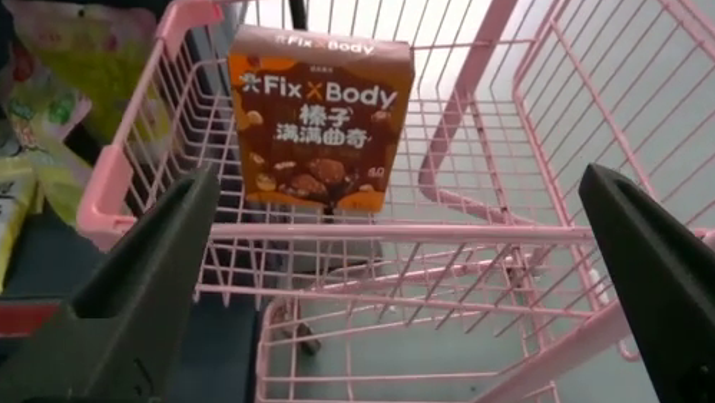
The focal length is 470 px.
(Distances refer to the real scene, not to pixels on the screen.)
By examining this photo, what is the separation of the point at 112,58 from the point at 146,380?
0.542 m

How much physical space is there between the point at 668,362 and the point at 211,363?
0.816 metres

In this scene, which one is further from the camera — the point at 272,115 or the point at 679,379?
the point at 272,115

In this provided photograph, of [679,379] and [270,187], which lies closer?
[679,379]

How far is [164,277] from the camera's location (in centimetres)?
9.1

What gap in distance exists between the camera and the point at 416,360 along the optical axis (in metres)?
1.015

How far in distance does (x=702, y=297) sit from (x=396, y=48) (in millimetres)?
301

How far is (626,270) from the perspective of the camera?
10.0 cm

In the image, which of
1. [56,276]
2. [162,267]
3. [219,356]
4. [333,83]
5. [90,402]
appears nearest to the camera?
[90,402]

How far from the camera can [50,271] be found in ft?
1.684

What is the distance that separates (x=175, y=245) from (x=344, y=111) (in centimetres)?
28.0

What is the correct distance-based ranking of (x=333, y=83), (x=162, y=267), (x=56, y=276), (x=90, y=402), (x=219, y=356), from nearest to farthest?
(x=90, y=402) → (x=162, y=267) → (x=333, y=83) → (x=56, y=276) → (x=219, y=356)

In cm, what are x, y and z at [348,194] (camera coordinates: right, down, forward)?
(-0.8, -0.7, 44.5)

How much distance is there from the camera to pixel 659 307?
0.288ft

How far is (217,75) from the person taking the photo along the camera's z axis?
0.563 meters

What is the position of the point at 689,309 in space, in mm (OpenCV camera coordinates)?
(57, 18, 79)

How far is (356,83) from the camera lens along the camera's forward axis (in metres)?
0.343

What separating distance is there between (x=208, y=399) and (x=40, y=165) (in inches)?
18.54

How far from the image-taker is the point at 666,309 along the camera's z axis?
0.085 meters

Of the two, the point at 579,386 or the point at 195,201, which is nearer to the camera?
the point at 195,201

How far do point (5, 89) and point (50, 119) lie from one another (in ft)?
0.328

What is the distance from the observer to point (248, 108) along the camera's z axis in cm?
36.5

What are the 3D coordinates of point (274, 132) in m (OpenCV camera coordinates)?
(-0.068, -0.057, 0.384)
